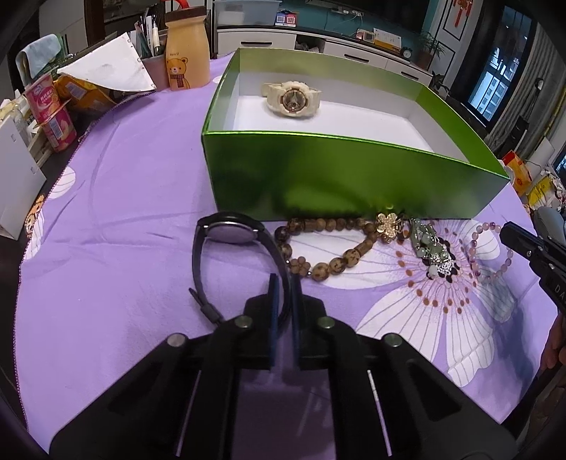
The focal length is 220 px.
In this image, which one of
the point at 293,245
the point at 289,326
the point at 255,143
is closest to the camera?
the point at 255,143

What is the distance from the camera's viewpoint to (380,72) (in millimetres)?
224

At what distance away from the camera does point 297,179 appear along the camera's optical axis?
12.0 centimetres

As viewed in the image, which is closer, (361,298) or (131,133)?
(361,298)

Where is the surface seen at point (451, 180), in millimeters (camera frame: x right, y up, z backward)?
(128, 33, -126)

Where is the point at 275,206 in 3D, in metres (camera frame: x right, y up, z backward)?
(-0.005, 0.012, -0.139)

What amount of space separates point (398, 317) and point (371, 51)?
2052mm

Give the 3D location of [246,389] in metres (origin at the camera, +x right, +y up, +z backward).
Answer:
(-0.020, -0.092, -0.094)

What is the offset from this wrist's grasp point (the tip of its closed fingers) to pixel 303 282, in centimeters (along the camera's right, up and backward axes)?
(1.3, -0.2, -0.2)

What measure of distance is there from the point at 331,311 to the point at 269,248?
0.179 ft

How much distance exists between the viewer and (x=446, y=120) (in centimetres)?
20.6

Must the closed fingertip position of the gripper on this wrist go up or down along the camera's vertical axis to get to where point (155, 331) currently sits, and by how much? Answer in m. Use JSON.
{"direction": "down", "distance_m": 0.030}

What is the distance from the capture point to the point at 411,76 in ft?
4.84

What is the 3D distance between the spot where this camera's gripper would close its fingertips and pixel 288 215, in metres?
0.04

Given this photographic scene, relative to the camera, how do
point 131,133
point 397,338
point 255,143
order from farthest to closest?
point 131,133 > point 255,143 > point 397,338

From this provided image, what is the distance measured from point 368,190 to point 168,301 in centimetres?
14.4

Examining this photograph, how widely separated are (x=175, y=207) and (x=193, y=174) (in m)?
0.04

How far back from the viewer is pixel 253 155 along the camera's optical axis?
10.3 centimetres

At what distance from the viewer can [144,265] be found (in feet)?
0.41

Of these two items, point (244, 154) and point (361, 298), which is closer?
point (244, 154)

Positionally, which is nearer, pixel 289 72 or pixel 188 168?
pixel 188 168

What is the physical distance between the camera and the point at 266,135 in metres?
0.09

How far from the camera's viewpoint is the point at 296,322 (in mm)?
83

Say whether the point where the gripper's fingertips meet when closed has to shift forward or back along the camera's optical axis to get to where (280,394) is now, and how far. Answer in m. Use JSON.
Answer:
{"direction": "back", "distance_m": 0.036}

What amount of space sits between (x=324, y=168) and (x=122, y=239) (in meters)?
0.15

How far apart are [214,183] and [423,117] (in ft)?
1.05

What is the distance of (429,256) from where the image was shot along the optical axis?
15.4 centimetres
